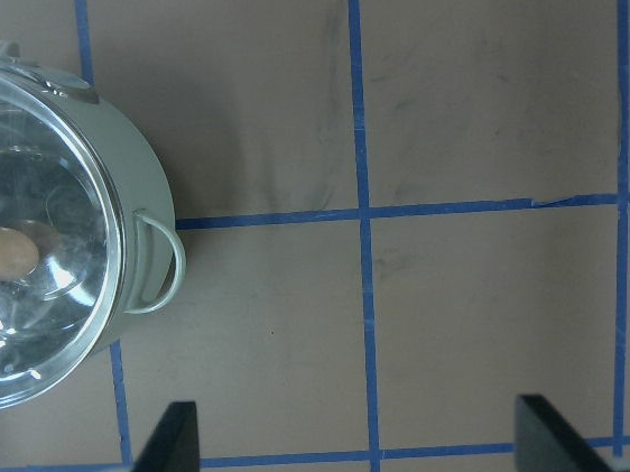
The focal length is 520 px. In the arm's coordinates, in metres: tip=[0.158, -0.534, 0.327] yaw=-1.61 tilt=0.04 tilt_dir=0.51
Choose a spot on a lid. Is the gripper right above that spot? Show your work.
Lid: at (35, 220)
Where the gripper would land: (334, 258)
Error right in the picture ≈ -0.253 m
Error up in the picture ≈ 0.042 m
Picture right, in the arm's axes = (cos(yaw), sin(yaw)) = (cos(-1.61), sin(-1.61)) = (-0.039, -0.999)
Picture up, in the arm's axes = (-sin(yaw), cos(yaw)) = (0.999, -0.039)
Move = error right × picture right + error up × picture up = -0.253 × (-0.039, -0.999) + 0.042 × (0.999, -0.039) = (0.052, 0.251) m
Target = tip + move = (0.158, -0.534) + (0.052, 0.251) = (0.210, -0.283) m
Length of the move = √(0.052² + 0.251²) = 0.256 m
Lined up (within 0.02 m)? 0.256 ≥ 0.02, so no
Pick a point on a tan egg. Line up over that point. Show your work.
Tan egg: at (2, 253)
Where the gripper would land: (334, 258)
Error right in the picture ≈ -0.266 m
Error up in the picture ≈ 0.018 m
Picture right, in the arm's axes = (cos(yaw), sin(yaw)) = (cos(-1.61), sin(-1.61)) = (-0.039, -0.999)
Picture up, in the arm's axes = (-sin(yaw), cos(yaw)) = (0.999, -0.039)
Move = error right × picture right + error up × picture up = -0.266 × (-0.039, -0.999) + 0.018 × (0.999, -0.039) = (0.028, 0.265) m
Target = tip + move = (0.158, -0.534) + (0.028, 0.265) = (0.186, -0.269) m
Length of the move = √(0.028² + 0.265²) = 0.266 m
Lined up before moving (within 0.02 m)? 0.266 ≥ 0.02, so no
